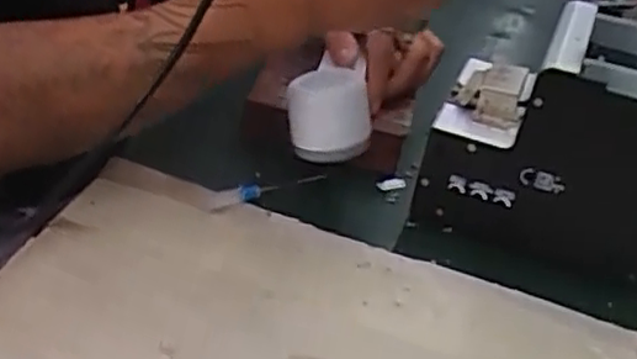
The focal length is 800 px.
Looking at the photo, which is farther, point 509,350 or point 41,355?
point 509,350

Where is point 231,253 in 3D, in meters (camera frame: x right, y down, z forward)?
(-0.060, 0.051, 0.540)

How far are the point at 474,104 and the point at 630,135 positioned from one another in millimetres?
117

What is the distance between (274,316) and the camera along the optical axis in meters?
0.500

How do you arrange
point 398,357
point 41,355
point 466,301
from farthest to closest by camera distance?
1. point 466,301
2. point 398,357
3. point 41,355

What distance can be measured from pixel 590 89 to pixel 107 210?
329mm

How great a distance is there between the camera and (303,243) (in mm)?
565

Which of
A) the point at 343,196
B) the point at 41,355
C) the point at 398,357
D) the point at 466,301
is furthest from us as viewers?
the point at 343,196

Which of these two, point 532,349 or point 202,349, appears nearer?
point 202,349

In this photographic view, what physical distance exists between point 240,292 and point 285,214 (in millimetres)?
91

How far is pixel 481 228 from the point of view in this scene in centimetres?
58.9

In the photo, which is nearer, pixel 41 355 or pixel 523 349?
pixel 41 355

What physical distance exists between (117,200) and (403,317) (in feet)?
0.714

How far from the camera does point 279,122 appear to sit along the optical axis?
0.594 metres

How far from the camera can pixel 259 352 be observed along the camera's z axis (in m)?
0.473

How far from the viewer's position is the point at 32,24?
484mm

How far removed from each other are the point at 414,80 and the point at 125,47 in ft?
0.918

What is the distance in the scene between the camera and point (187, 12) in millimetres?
486

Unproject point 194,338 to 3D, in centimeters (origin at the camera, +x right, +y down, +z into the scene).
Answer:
(-7.5, 9.6, 47.2)

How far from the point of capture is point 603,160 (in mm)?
528

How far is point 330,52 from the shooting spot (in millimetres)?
630

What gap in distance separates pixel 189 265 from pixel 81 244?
7.4 centimetres

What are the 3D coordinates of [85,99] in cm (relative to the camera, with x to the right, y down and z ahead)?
(-14.6, -5.1, 49.0)
